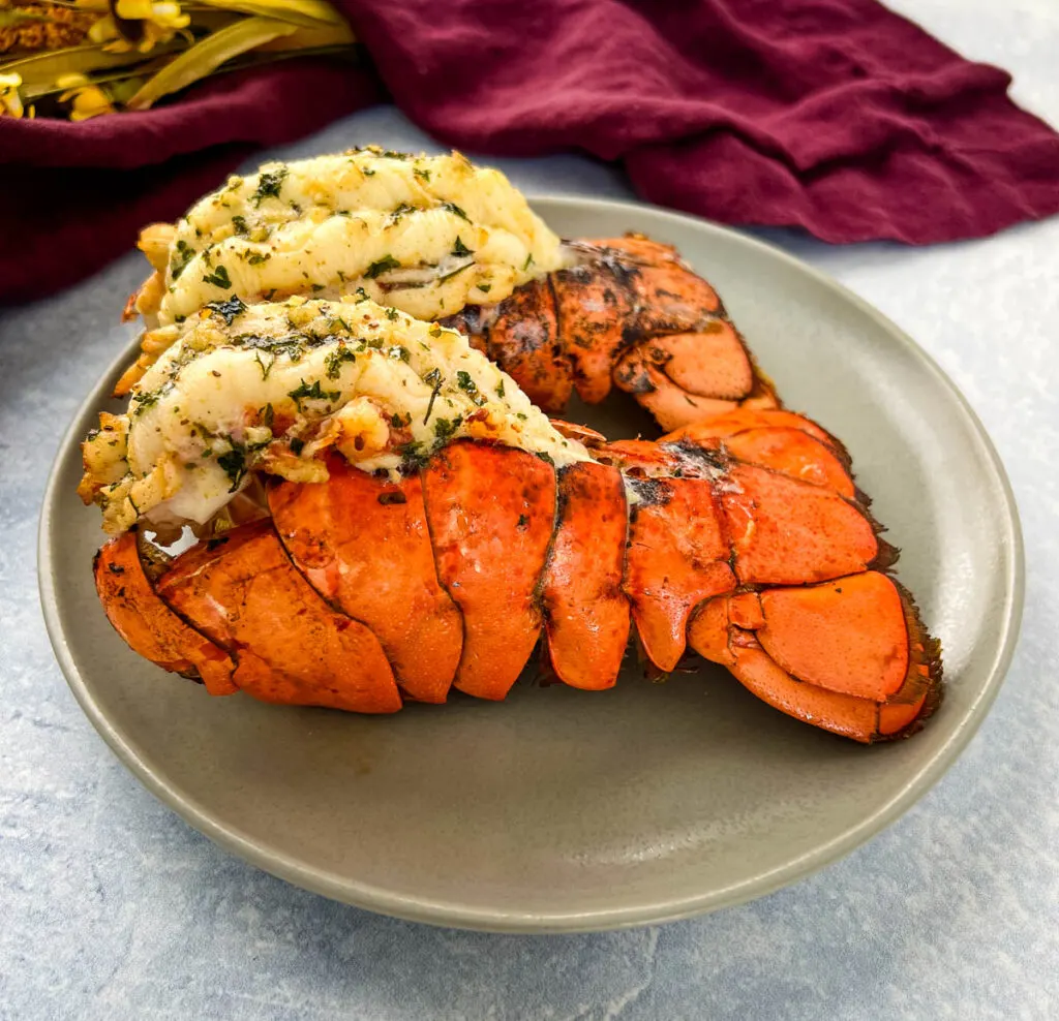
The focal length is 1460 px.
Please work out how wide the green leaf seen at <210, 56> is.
About 1.0 cm.
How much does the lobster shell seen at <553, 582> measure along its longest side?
About 17.0 cm.
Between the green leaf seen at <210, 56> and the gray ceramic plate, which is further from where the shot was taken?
The green leaf.
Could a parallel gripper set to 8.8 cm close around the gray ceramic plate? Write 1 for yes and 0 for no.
0
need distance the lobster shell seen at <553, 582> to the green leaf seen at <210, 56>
About 25.1 cm.
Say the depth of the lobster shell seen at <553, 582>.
About 31.5 cm.
